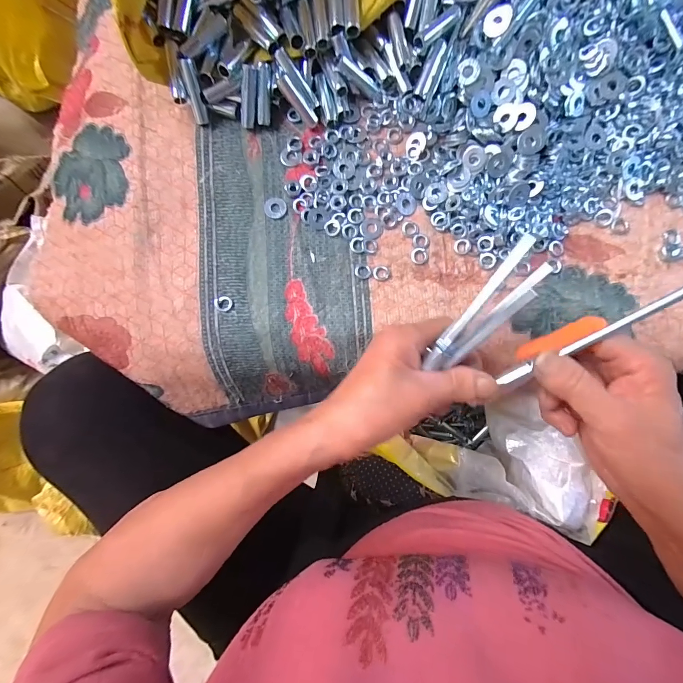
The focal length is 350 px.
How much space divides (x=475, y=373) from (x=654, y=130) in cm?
25.2

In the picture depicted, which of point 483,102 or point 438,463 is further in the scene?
point 438,463

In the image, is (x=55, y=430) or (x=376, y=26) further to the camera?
(x=376, y=26)

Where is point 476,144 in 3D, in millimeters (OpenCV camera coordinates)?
(111, -161, 287)

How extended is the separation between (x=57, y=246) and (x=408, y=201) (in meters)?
0.310

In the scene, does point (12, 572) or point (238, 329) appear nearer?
point (238, 329)

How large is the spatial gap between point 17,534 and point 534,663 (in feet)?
3.041

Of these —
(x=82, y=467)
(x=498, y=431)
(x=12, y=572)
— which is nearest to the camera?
(x=82, y=467)

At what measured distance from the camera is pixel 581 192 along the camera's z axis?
29.3 cm

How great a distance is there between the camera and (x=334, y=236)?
11.80 inches

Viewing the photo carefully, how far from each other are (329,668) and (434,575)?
0.309 feet

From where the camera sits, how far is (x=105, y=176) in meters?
0.299

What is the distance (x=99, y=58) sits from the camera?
30.5 centimetres

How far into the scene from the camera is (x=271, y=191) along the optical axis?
301 millimetres

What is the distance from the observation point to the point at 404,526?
1.066 feet

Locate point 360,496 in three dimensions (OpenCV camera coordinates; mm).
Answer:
(24, 196, 443)

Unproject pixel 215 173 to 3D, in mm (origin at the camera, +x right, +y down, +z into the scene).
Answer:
(-108, -144, 299)

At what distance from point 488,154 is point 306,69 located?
0.168 m

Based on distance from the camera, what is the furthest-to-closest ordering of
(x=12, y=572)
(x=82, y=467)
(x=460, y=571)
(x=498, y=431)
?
1. (x=12, y=572)
2. (x=498, y=431)
3. (x=82, y=467)
4. (x=460, y=571)

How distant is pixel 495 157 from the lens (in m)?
0.290

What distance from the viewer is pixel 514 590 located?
0.746 feet

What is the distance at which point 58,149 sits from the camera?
0.323 m

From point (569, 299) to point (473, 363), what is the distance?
10.7 cm
